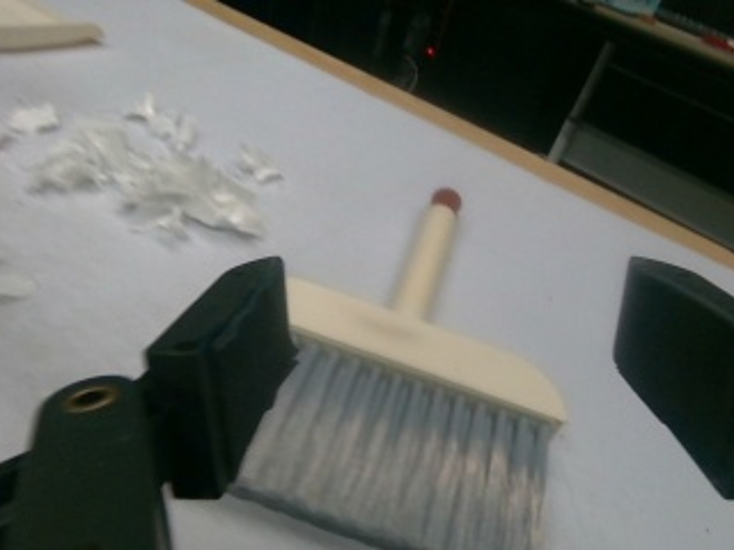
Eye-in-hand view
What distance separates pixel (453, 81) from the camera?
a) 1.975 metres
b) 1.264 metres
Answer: a)
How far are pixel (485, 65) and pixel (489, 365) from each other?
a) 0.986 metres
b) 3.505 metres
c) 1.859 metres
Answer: c)
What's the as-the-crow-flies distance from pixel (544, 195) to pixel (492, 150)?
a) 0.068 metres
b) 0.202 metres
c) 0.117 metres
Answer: c)
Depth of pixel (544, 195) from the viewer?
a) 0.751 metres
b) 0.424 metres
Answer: b)
